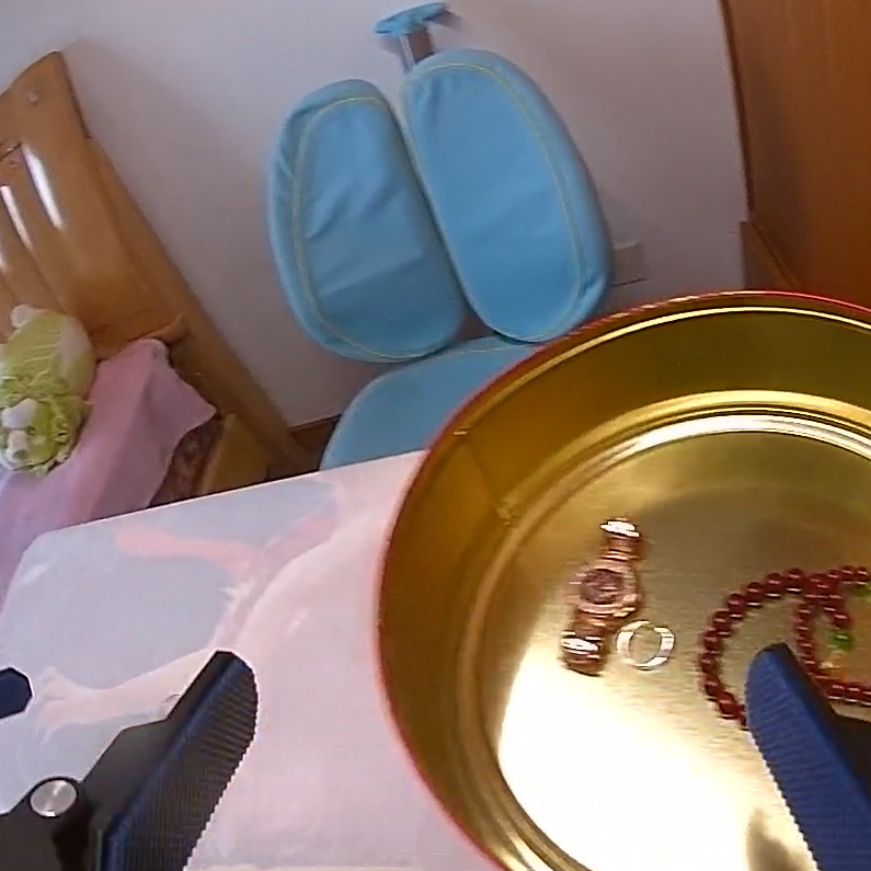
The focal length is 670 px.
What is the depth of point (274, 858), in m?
0.260
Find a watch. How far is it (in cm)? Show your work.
Position in the image: (606, 592)
Endpoints: (575, 584), (639, 613)
Size in the image = √((639 − 575)² + (613 − 584)²) = 70 px
Physical size ≈ 3.1 cm
Depth = focal length × physical size / size in the image = 670 × 3.1 / 70 = 29.7 cm
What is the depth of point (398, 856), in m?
0.250
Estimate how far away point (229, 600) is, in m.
0.369
